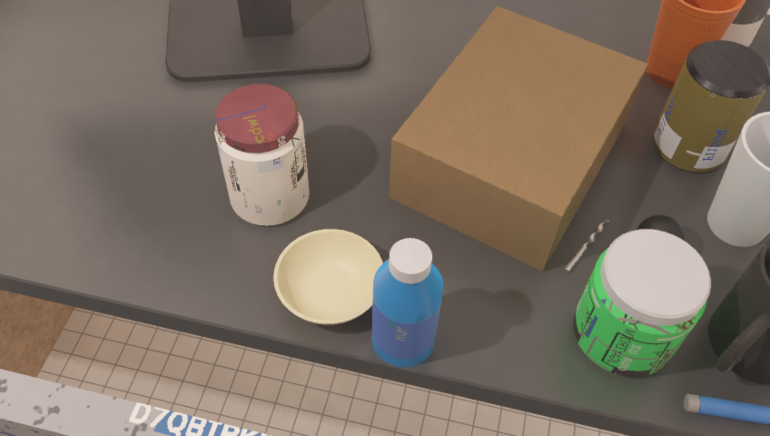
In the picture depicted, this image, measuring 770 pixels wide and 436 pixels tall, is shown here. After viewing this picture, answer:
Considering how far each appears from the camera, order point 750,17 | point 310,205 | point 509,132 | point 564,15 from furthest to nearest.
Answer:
point 564,15, point 750,17, point 310,205, point 509,132

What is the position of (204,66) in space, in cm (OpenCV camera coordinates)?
(-19.0, -16.0, 81.5)

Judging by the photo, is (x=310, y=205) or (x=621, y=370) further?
(x=310, y=205)

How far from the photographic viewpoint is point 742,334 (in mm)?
560

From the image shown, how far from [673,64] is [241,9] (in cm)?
45.3

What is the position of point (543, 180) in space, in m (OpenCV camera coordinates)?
(0.131, -0.031, 0.639)

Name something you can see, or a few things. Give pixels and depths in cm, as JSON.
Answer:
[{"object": "mug", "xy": [738, 316], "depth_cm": 60.1}, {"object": "box", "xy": [514, 134], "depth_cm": 66.8}]

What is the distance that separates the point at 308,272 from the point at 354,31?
12.33 inches

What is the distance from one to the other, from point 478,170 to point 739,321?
23.5cm

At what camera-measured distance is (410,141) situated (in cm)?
66.1

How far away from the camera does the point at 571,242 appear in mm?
705

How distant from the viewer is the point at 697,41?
2.505 feet

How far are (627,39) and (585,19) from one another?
0.179 ft

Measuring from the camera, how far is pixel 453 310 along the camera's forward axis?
0.661 metres

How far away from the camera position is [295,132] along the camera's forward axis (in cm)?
63.8

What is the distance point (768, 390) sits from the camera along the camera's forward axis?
625mm

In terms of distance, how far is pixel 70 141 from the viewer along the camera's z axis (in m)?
0.763

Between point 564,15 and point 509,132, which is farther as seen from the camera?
point 564,15
